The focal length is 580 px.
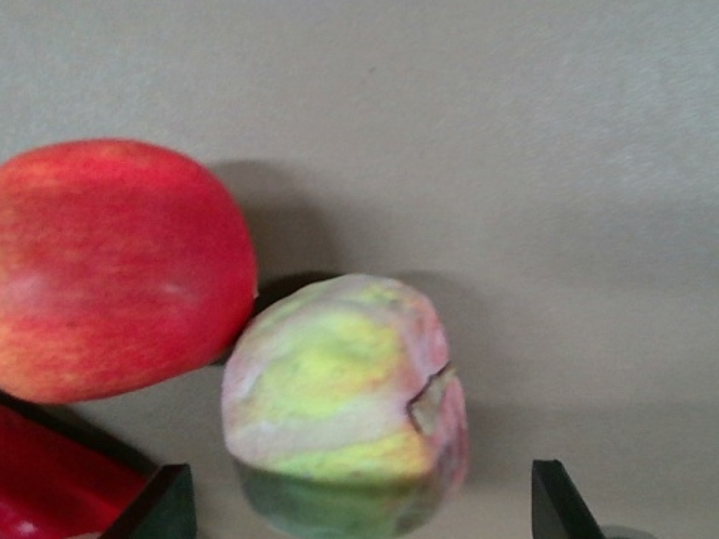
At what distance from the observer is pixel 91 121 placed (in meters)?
0.200

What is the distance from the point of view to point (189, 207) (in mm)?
148

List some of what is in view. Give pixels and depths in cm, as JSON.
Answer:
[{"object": "pale yellow-green fruit", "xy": [346, 406], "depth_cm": 13.1}]

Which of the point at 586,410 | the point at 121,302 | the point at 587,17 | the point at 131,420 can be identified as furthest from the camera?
the point at 131,420

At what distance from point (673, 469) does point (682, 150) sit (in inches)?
4.42

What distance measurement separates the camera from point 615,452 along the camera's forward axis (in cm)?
19.8

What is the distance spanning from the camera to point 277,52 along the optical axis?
18.9 cm

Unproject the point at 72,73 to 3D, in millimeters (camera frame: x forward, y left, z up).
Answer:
(198, 96, 66)

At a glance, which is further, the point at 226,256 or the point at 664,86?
the point at 664,86

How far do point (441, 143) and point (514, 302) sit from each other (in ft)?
0.194

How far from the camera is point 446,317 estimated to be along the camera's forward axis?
0.644 ft

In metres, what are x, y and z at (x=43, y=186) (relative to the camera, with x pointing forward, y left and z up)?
(0.138, 0.073, 0.019)

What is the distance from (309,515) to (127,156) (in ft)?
0.323

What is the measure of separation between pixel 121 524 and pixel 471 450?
121mm

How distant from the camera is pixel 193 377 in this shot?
211 millimetres

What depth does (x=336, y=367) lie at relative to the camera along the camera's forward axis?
0.133 metres

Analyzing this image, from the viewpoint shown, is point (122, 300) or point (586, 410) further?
point (586, 410)

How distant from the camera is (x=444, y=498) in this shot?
0.145 m
